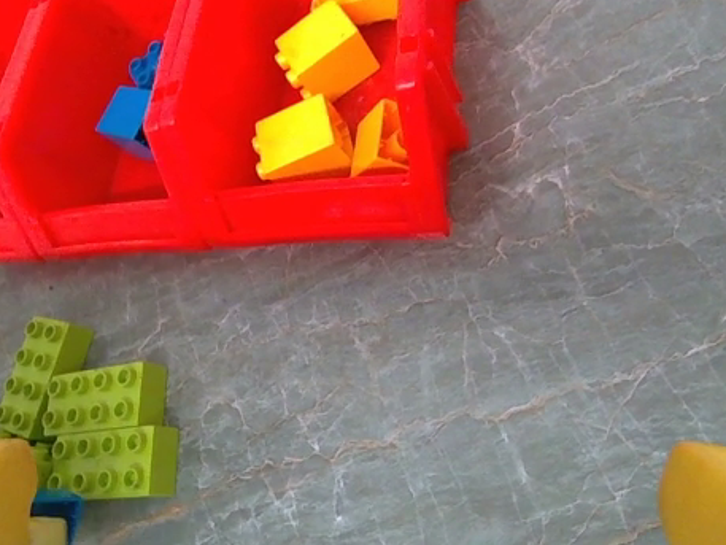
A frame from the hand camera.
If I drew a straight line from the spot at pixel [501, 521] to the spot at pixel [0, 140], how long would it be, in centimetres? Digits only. 30.4
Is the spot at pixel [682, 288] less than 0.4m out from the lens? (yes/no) Yes.
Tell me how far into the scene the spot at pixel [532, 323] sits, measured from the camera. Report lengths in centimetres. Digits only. 25.7
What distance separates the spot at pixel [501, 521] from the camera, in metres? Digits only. 0.239
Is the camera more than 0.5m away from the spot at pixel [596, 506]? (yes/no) No.
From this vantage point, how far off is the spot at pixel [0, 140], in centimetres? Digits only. 31.9
